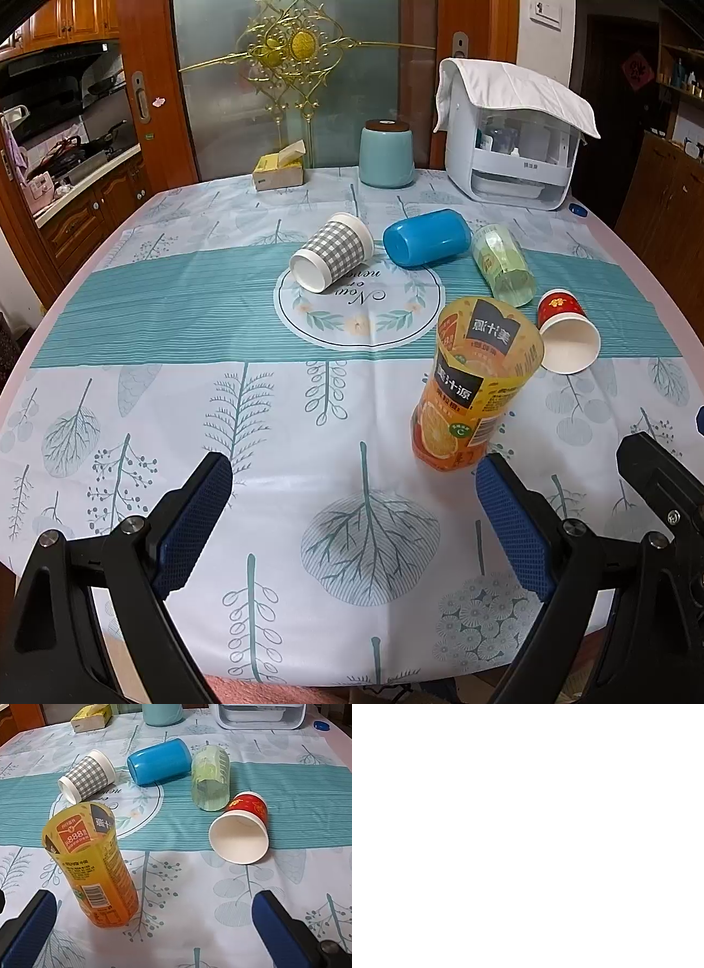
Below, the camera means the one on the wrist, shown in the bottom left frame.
the pale green cup near (210, 782) measured width: 5.9 centimetres
Distance (the red paper cup near (242, 827), the pale green cup near (210, 782)): 9.1 centimetres
larger camera distance the red paper cup near (242, 827) or the grey checked cup near (87, 782): the grey checked cup
the blue cup near (160, 761) or the pale green cup near (210, 782) farther away: the blue cup
